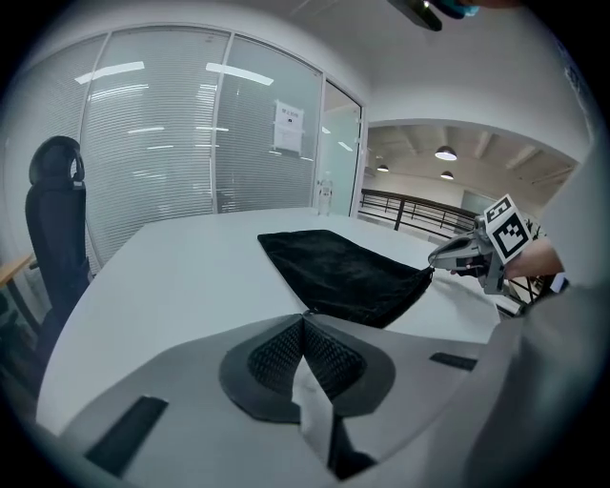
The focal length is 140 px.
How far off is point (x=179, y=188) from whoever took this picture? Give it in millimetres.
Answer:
806 millimeters.
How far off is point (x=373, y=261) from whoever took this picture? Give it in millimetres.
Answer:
292 millimeters.
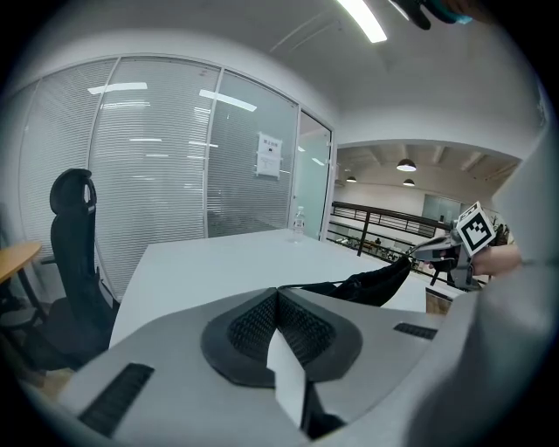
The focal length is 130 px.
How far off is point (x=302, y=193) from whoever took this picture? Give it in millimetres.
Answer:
1957 millimeters.
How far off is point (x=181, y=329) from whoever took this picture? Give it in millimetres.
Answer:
43 millimeters.
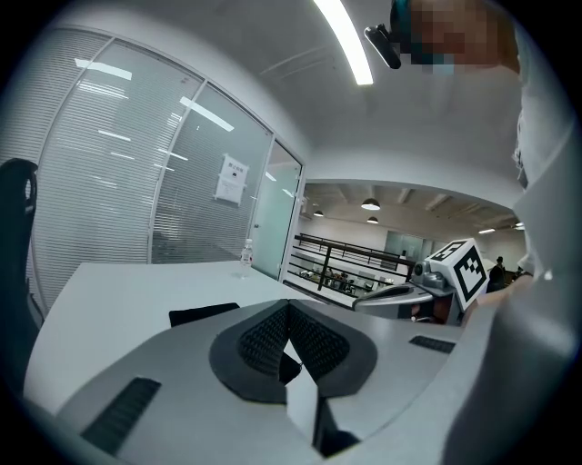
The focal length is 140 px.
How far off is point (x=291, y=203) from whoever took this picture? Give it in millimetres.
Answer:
2391 millimeters.
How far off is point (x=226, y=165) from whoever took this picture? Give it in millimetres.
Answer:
1261 millimeters.
